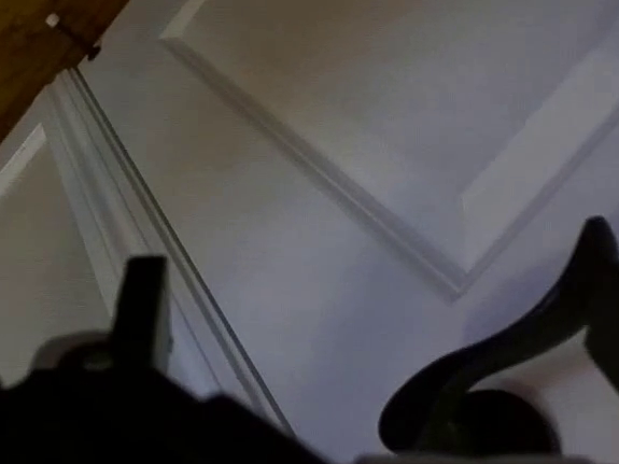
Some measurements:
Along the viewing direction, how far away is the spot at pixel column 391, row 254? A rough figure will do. It's about 0.44 m away.
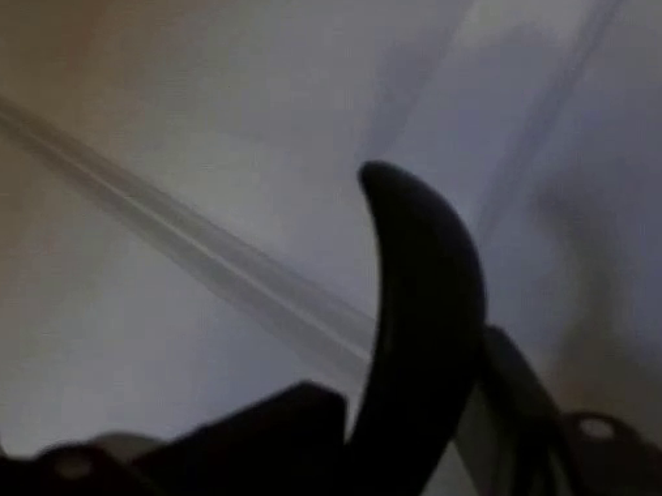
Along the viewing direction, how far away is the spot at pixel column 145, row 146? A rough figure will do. It's about 0.39 m away.
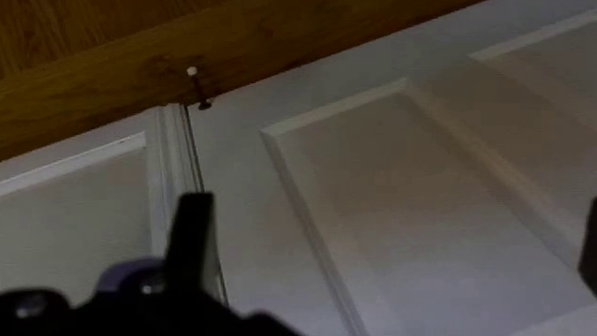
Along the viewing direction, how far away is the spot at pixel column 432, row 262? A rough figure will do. It's about 0.70 m away.
